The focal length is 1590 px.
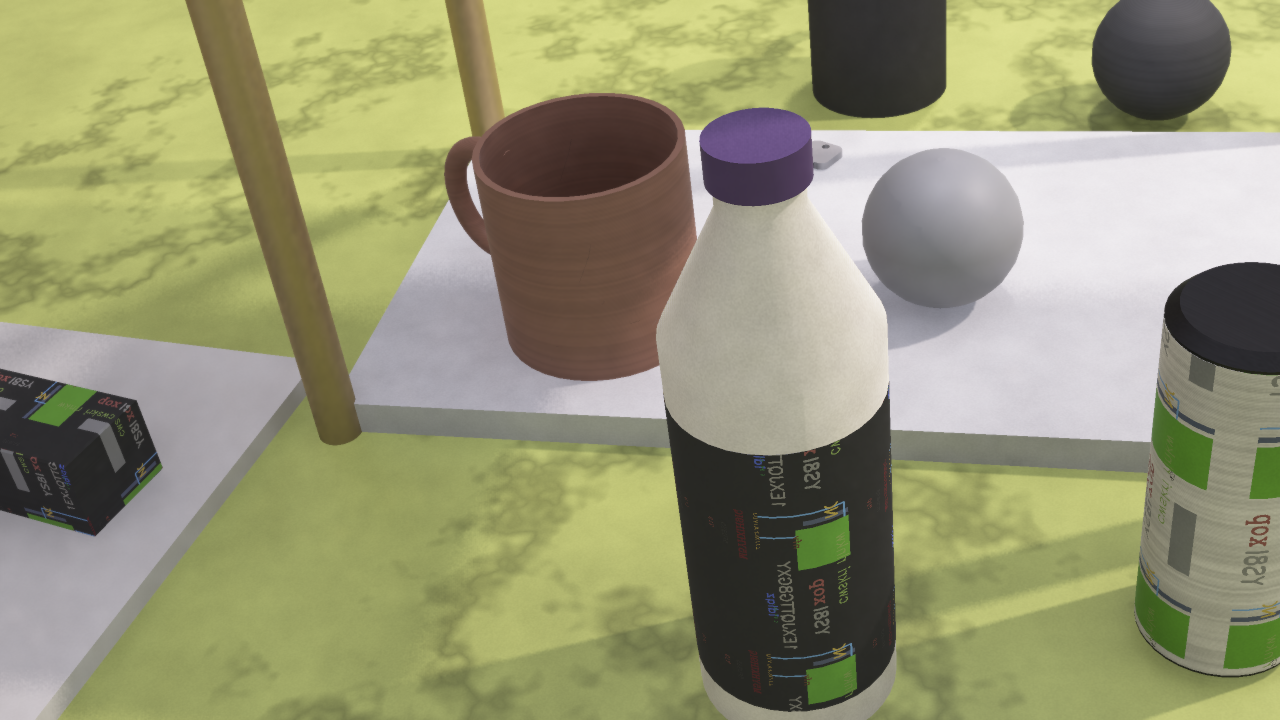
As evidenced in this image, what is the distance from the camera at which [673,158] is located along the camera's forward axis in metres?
0.630

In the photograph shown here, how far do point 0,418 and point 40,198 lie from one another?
10.97 inches

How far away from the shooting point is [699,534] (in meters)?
0.486

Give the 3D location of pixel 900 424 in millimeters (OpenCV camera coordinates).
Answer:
(102, 25, 621)

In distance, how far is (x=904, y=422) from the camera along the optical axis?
0.622 metres

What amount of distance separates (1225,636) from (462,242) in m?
0.402

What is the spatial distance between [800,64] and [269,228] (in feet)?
1.291

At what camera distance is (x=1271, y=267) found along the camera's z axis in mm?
476

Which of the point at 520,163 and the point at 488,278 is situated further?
the point at 488,278

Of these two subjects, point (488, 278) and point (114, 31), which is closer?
point (488, 278)

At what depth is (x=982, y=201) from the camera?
25.04 inches

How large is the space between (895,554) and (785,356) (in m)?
0.177

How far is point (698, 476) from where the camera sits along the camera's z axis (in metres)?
0.468

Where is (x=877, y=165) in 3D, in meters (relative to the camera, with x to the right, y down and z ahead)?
(0.116, -0.095, 0.778)

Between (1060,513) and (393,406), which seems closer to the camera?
(1060,513)

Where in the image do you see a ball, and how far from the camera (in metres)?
[942, 228], 0.634 metres

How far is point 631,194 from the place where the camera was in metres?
0.618

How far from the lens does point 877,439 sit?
465 millimetres
